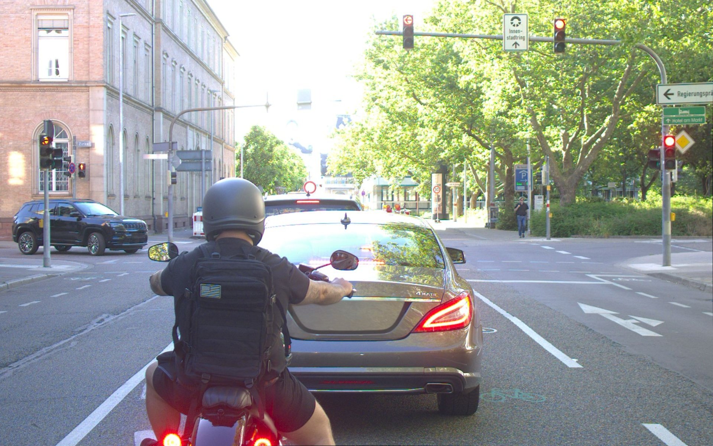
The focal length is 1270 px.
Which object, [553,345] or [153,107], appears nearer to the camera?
[553,345]

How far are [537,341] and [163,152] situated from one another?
4775cm

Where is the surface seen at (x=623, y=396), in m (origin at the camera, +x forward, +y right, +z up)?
(10.12, 2.14, -1.40)

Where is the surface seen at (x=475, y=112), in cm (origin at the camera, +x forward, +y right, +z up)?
(7202, 687, 597)

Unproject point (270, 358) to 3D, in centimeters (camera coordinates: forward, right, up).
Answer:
(489, -32, -53)

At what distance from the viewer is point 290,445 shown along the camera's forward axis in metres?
5.22

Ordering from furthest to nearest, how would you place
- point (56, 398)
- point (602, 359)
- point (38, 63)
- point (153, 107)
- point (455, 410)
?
point (153, 107)
point (38, 63)
point (602, 359)
point (56, 398)
point (455, 410)

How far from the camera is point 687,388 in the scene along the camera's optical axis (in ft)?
35.2

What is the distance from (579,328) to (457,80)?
54.0 meters

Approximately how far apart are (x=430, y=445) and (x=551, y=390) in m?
2.63

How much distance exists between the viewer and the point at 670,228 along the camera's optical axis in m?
51.8

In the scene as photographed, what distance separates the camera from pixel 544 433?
333 inches

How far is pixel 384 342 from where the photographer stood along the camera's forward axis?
26.0 feet

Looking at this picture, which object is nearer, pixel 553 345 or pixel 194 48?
pixel 553 345

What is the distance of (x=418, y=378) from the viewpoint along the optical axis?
7824mm

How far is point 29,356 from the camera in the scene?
12972 mm

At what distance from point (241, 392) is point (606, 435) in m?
4.29

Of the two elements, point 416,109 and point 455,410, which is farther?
point 416,109

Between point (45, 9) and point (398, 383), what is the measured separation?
4317 cm

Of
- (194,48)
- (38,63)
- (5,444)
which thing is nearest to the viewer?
(5,444)

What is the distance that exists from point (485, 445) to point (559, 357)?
4.65 meters

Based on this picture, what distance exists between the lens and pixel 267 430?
4792mm

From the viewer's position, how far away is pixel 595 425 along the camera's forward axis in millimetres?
8846
